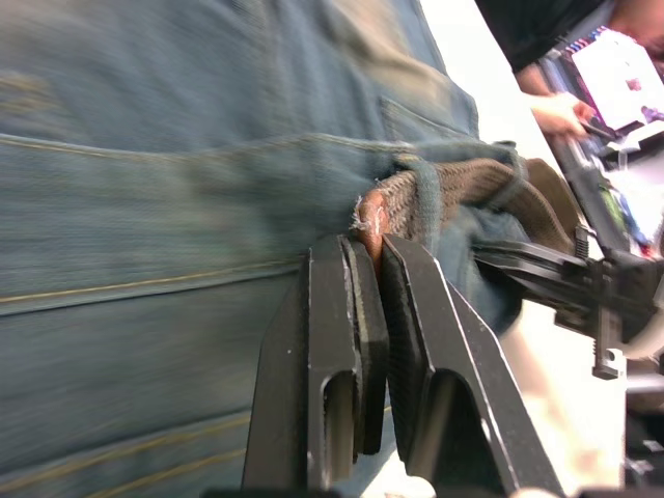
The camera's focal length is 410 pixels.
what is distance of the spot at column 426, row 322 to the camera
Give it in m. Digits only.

0.064

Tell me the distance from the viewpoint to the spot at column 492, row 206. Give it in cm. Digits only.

25.4

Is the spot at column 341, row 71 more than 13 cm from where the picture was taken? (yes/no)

Yes.

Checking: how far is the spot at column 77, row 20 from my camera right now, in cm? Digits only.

12.7

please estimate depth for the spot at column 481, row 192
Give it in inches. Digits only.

9.5

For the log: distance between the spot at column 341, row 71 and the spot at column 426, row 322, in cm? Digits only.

16.2

